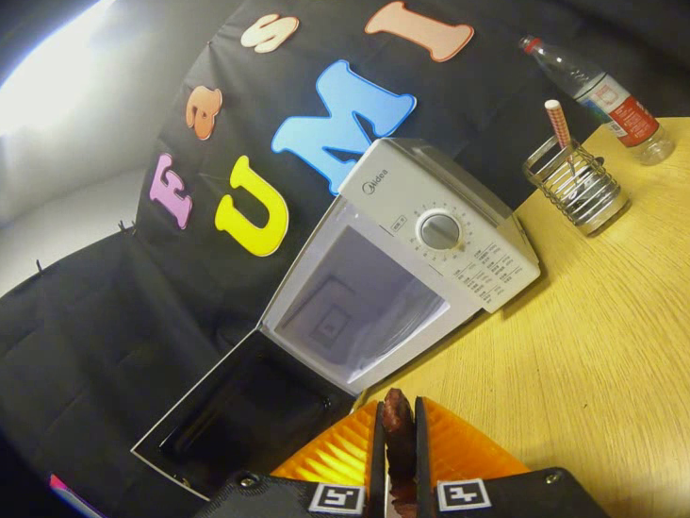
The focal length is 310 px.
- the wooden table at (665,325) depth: 0.104 m.
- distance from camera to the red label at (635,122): 0.179 m.
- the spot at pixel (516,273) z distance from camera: 0.287 m.
